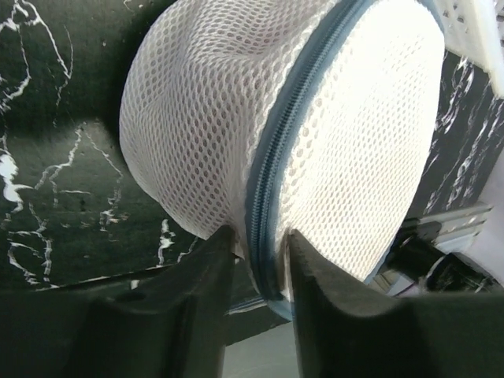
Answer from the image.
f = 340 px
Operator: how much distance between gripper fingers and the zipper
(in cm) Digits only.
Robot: 8.3
